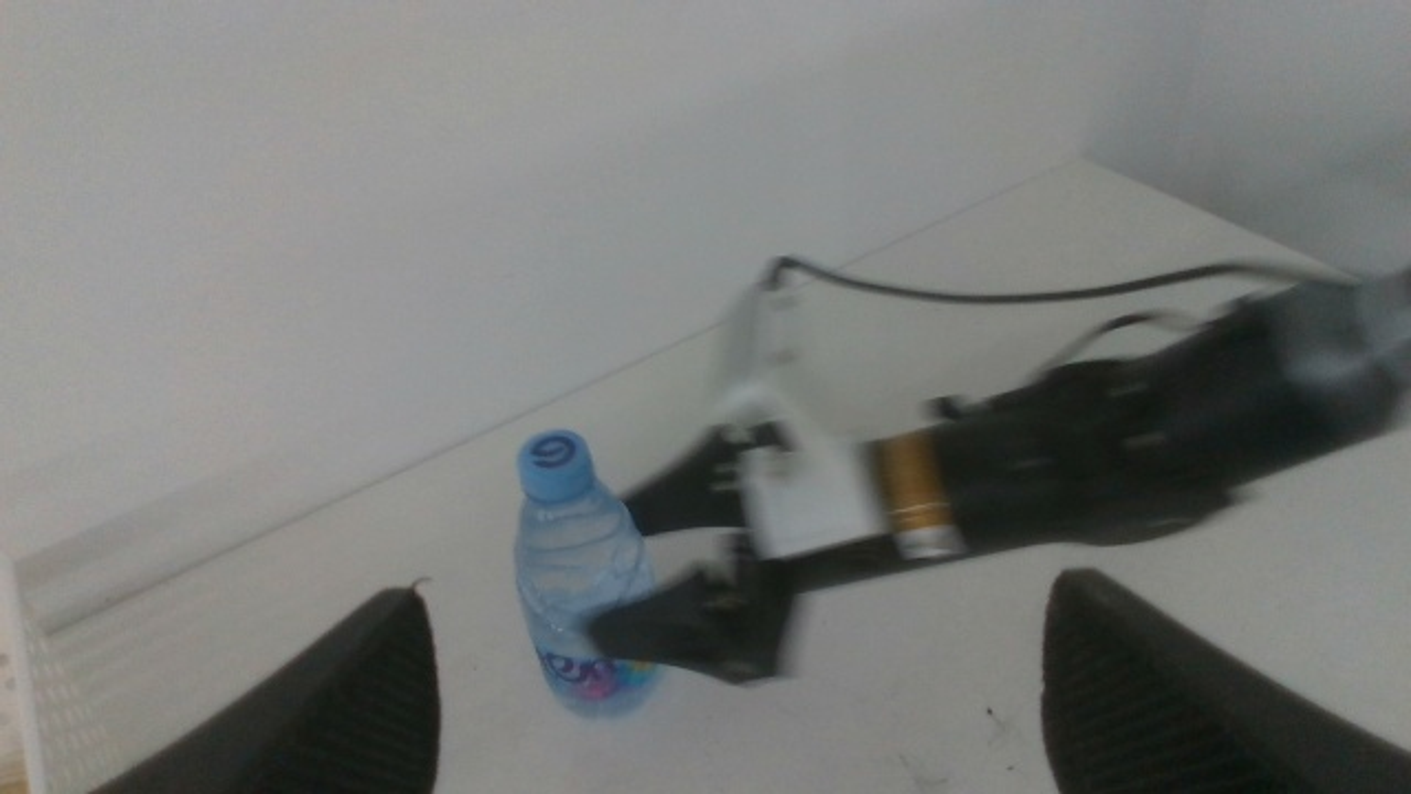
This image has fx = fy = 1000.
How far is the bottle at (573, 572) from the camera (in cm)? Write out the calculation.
Actual size ≈ 6.1 cm
Opposite edges: (517, 574), (651, 571)
Apparent size = √((651 - 517)² + (574 - 571)²) = 134 px
Depth = focal length · actual size / apparent size = 1000 · 6.1 / 134 = 45.5 cm
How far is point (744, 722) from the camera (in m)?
0.51
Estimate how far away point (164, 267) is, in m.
0.52
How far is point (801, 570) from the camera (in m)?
0.39
